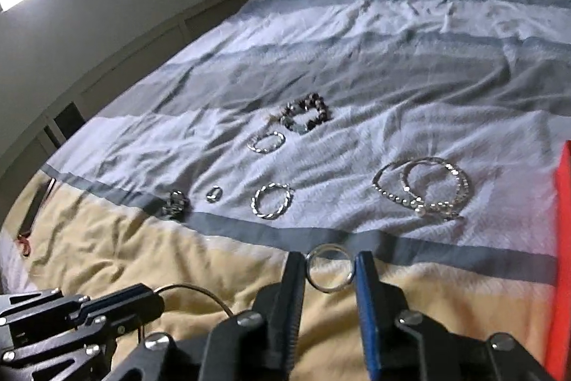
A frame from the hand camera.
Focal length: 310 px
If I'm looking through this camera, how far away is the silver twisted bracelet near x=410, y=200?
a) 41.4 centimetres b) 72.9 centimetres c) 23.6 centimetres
c
